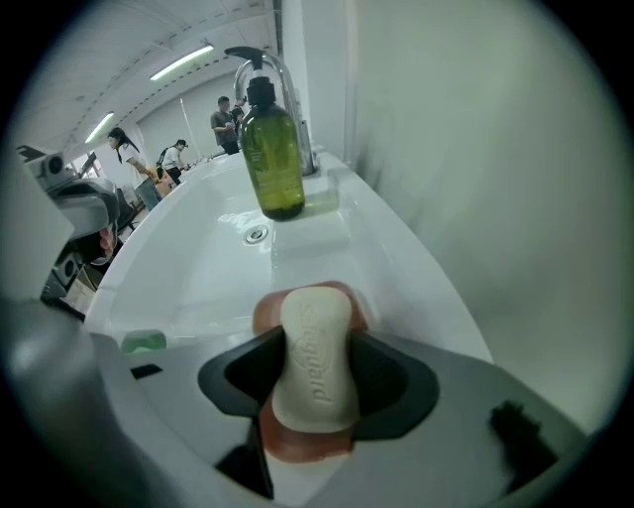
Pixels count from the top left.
I'd like the distance from the camera to the olive pump bottle at pixel <272, 148>. Report lengths in millimetres.
Approximately 118 mm.
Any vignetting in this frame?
Yes, dark rounded corners from the fisheye lens.
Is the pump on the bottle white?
No, the pump on the bottle is black.
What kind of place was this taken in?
It's an indoor room with a basin by a pale wall and several people in the background.
